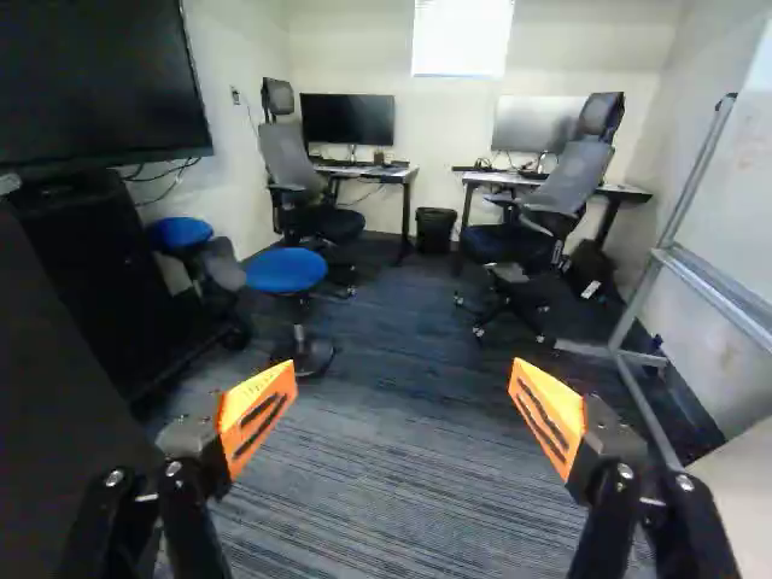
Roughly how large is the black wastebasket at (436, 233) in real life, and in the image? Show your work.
Physical size ≈ 41.4 cm
Edges: (436, 208), (436, 253)
Apparent size = 253 - 208 = 45 px
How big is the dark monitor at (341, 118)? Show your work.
Physical size ≈ 78.3 cm
Edges: (303, 118), (394, 120)
Apparent size = √((394 - 303)² + (120 - 118)²) = 91 px
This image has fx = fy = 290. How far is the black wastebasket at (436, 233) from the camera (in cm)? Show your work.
Depth = focal length × physical size / apparent size = 290 × 41.4 / 45 = 266.8 cm
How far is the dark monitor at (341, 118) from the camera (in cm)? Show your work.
Depth = focal length × physical size / apparent size = 290 × 78.3 / 91 = 249.5 cm
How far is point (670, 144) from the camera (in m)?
1.726
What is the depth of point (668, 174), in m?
1.702
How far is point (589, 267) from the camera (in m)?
2.153
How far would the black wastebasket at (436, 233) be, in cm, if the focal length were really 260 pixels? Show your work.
Depth = focal length × physical size / apparent size = 260 × 41.4 / 45 = 239.2 cm
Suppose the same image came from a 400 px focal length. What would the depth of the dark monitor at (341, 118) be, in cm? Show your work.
Depth = focal length × physical size / apparent size = 400 × 78.3 / 91 = 344.2 cm
